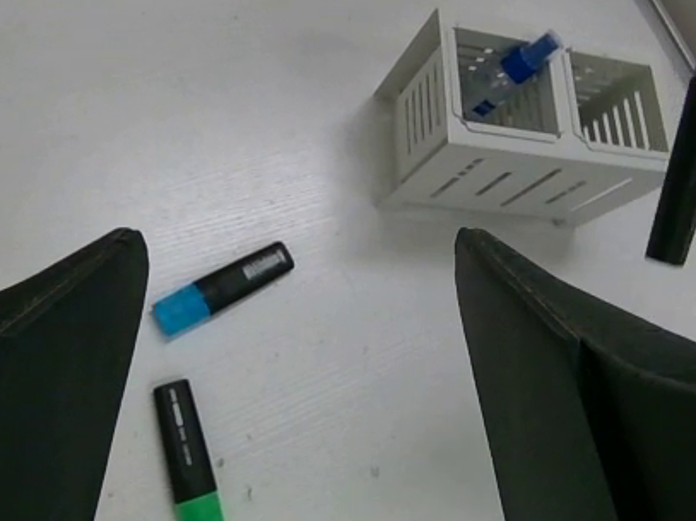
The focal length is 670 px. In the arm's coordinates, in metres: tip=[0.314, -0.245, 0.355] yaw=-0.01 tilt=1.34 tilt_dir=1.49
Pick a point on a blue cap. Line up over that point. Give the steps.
Blue cap: pixel (185, 308)
Where the gripper would land: (171, 398)
Error right in the image ≈ 0.004 m
Error up in the image ≈ 0.058 m
Image right, in the arm's axes = (cos(yaw), sin(yaw)) = (cos(-0.01), sin(-0.01)) = (1.000, -0.010)
Image up, in the arm's axes = (-sin(yaw), cos(yaw)) = (0.010, 1.000)
Move = error right · image right + error up · image up = 0.004 · (1.000, -0.010) + 0.058 · (0.010, 1.000) = (0.005, 0.058) m
Goal = tip + move = (0.314, -0.245) + (0.005, 0.058) = (0.319, -0.187) m
Distance to move = √(0.005² + 0.058²) = 0.058 m
Already lined up (within 0.02 m)? 0.058 ≥ 0.02, so no
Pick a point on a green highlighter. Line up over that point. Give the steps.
Green highlighter: pixel (200, 518)
Where the gripper would land: (171, 398)
Error right in the image ≈ 0.024 m
Error up in the image ≈ -0.070 m
Image right, in the arm's axes = (cos(yaw), sin(yaw)) = (cos(-0.01), sin(-0.01)) = (1.000, -0.010)
Image up, in the arm's axes = (-sin(yaw), cos(yaw)) = (0.010, 1.000)
Move = error right · image right + error up · image up = 0.024 · (1.000, -0.010) + (-0.070) · (0.010, 1.000) = (0.023, -0.070) m
Goal = tip + move = (0.314, -0.245) + (0.023, -0.070) = (0.337, -0.315) m
Distance to move = √(0.023² + (-0.070)²) = 0.074 m
Already lined up (within 0.02 m)? 0.074 ≥ 0.02, so no
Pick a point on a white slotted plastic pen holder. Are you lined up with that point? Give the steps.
White slotted plastic pen holder: pixel (572, 149)
Where the gripper would land: (171, 398)
Error right in the image ≈ 0.240 m
Error up in the image ≈ 0.153 m
Image right, in the arm's axes = (cos(yaw), sin(yaw)) = (cos(-0.01), sin(-0.01)) = (1.000, -0.010)
Image up, in the arm's axes = (-sin(yaw), cos(yaw)) = (0.010, 1.000)
Move = error right · image right + error up · image up = 0.240 · (1.000, -0.010) + 0.153 · (0.010, 1.000) = (0.242, 0.151) m
Goal = tip + move = (0.314, -0.245) + (0.242, 0.151) = (0.556, -0.094) m
Distance to move = √(0.242² + 0.151²) = 0.285 m
Lined up (within 0.02 m)? 0.285 ≥ 0.02, so no
